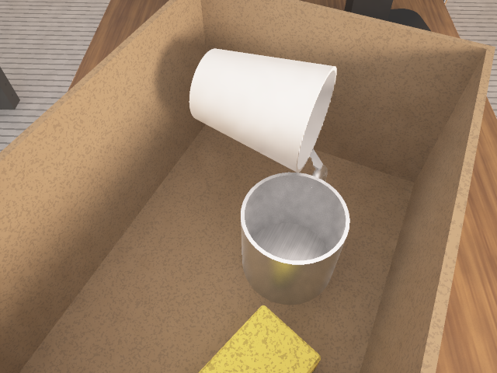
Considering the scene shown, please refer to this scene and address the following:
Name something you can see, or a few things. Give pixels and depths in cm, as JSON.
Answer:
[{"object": "mug", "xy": [292, 233], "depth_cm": 39.6}]

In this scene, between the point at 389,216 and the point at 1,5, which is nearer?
the point at 389,216

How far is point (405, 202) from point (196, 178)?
22.4 cm

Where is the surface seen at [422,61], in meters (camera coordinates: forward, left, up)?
(0.332, -0.143, 0.103)

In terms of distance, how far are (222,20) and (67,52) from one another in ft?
5.11

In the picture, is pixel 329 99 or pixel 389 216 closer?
pixel 329 99

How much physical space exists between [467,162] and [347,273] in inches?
6.75

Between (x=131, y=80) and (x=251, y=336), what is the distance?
22.5 centimetres

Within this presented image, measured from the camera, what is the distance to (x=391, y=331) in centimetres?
25.9

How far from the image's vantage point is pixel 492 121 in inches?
19.52

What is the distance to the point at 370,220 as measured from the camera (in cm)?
40.9

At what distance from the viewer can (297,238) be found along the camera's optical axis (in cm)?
39.3

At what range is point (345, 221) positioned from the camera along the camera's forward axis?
31.7cm

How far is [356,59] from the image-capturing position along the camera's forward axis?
356mm

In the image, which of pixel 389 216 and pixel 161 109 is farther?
pixel 389 216

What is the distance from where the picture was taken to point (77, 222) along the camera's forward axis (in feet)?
1.07

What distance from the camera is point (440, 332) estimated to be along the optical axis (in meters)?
0.18

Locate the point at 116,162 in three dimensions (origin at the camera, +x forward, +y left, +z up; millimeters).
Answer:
(347, 114, 21)
